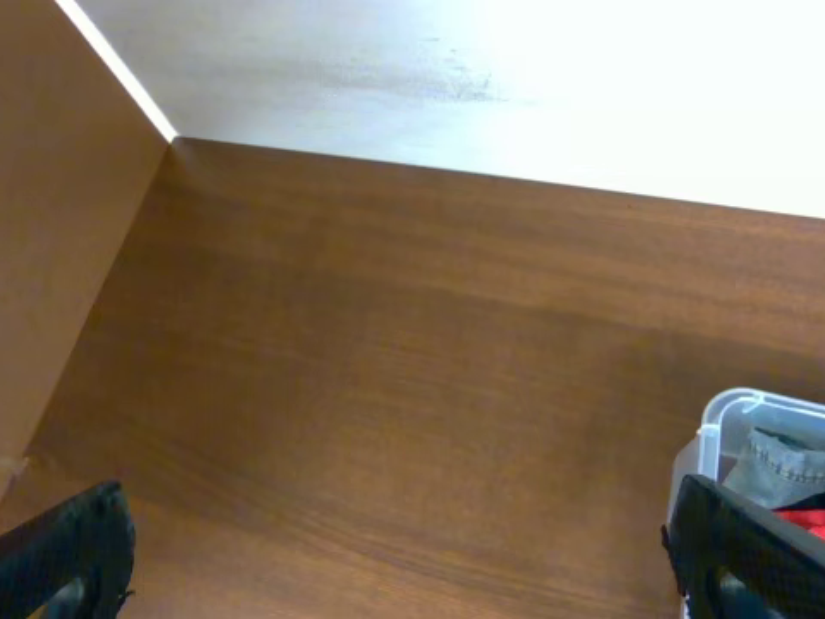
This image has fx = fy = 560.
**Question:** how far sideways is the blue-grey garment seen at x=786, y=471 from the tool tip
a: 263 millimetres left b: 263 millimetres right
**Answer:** b

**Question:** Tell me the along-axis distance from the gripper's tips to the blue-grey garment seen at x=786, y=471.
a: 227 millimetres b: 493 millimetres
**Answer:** a

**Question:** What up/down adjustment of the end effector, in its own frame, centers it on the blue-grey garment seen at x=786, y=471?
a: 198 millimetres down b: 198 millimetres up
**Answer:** a

